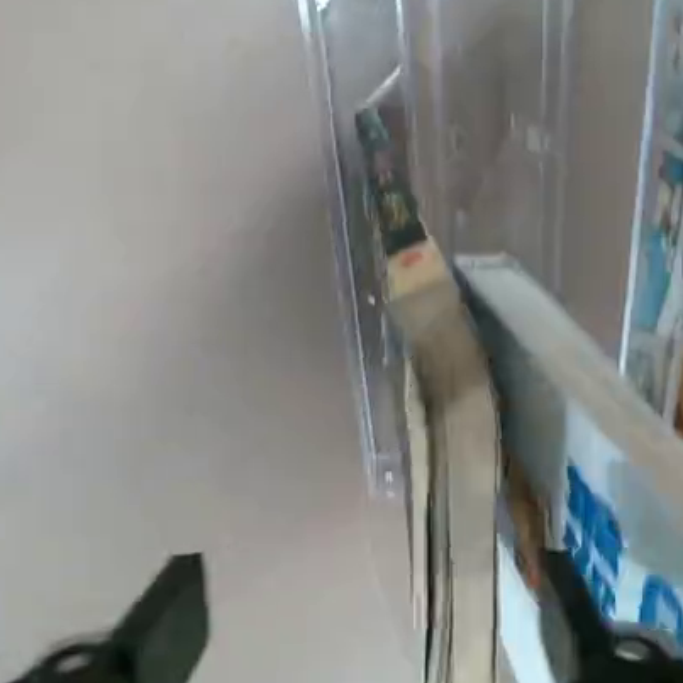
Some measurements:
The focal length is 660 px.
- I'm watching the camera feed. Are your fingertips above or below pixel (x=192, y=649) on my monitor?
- Above.
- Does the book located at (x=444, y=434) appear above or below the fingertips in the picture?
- Above.
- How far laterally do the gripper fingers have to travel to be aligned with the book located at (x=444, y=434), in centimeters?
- 1.6 centimeters to the right.
